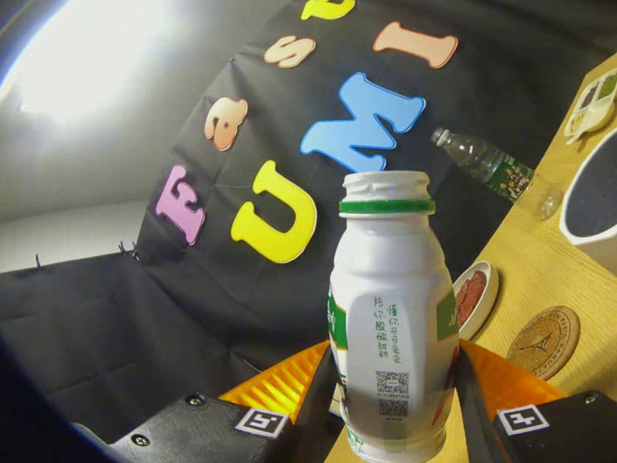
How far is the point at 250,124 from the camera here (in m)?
0.943

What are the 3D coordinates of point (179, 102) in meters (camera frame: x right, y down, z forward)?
(-0.679, -0.672, 1.160)

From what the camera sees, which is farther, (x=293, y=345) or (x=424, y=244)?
(x=293, y=345)

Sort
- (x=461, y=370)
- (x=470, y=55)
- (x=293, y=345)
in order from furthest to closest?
(x=293, y=345), (x=470, y=55), (x=461, y=370)

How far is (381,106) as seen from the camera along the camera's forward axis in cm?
73.0

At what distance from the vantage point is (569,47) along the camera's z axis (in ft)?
1.337

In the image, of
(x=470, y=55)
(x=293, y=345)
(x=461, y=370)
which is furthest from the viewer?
(x=293, y=345)

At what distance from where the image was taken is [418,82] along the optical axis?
0.678 m

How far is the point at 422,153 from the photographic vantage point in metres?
0.689

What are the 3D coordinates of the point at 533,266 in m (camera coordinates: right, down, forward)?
(0.243, 0.047, 0.244)

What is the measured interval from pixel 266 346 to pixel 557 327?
3.160 feet

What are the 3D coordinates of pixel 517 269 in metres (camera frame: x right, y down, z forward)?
(0.247, 0.056, 0.277)

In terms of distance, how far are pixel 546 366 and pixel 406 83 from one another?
0.836 meters

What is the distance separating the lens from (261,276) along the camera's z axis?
94.0 cm

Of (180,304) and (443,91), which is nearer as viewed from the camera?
(443,91)

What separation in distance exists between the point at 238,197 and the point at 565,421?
998 mm

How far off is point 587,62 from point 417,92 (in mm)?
577

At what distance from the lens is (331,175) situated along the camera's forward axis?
0.811 metres

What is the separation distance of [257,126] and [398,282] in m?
0.964

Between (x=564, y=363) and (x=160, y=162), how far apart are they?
1454mm

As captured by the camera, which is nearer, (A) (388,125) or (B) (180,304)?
(A) (388,125)

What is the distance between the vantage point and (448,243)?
0.675 meters

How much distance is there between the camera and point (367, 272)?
0.096m
